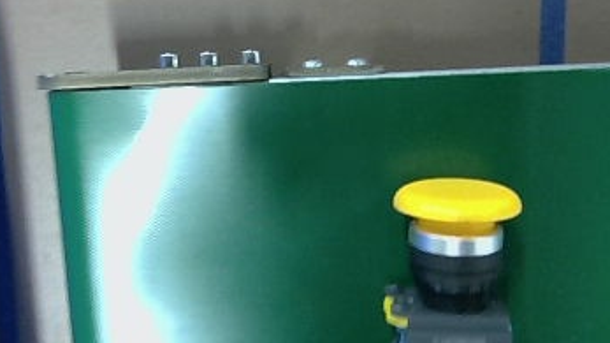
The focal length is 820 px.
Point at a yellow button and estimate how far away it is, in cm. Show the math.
Pixel: (445, 204)
Opposite edges: (394, 206), (521, 206)
Apparent size = 521 - 394 = 127 px
Actual size ≈ 4.1 cm
Depth = focal length × actual size / apparent size = 820 × 4.1 / 127 = 26.5 cm
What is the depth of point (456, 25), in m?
0.33
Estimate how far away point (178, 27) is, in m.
0.34
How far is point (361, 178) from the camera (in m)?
0.28
